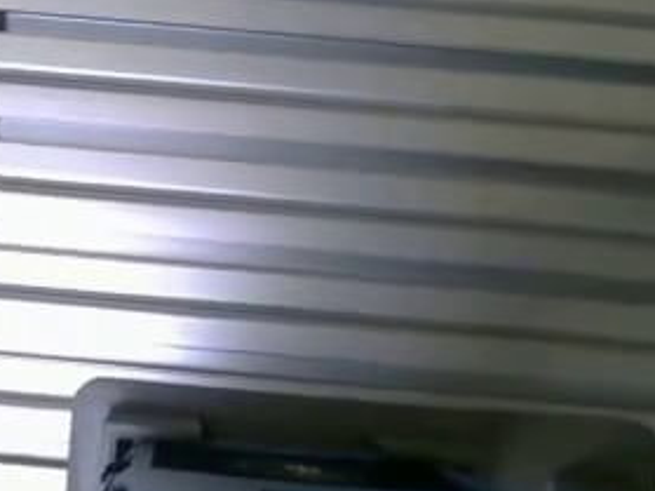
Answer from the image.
(1) What's the depth to the point at 404,243? Roughly is fine. Reply in plain English.
Solution: Somewhere near 14in.
(2) What's the depth to the point at 123,416? Roughly is fine. Reply in plain English.
Solution: Somewhere near 13in.
(3) What's the depth to the point at 510,191? Roughly is fine. Reply in plain English.
Solution: Somewhere near 14in.
(4) What's the depth to the point at 355,348? Roughly is fine. Reply in plain English.
Solution: Somewhere near 14in.
